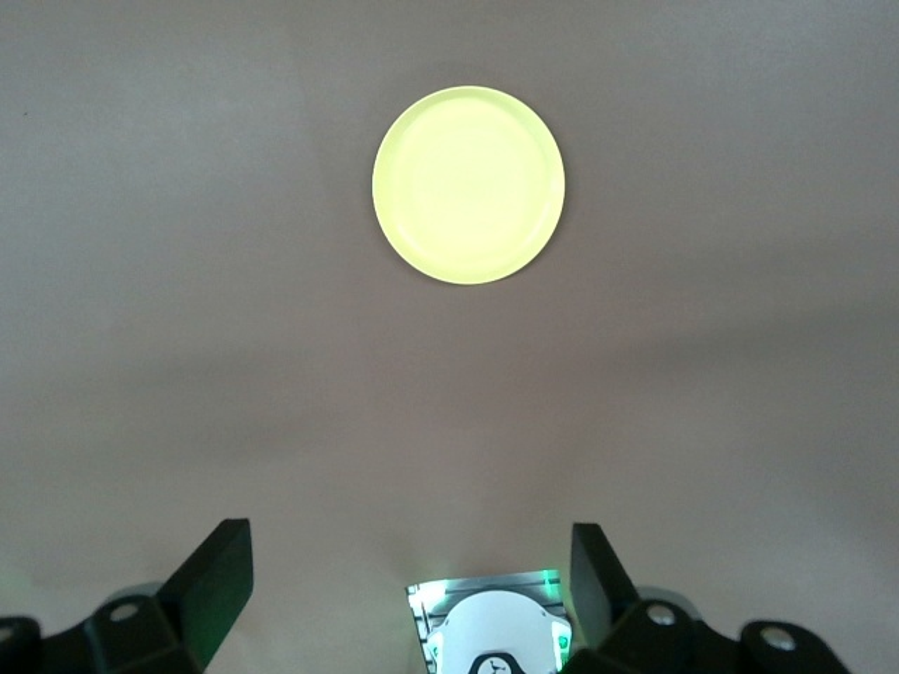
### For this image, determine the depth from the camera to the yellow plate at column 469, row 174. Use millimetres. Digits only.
531

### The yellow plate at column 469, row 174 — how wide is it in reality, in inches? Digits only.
7

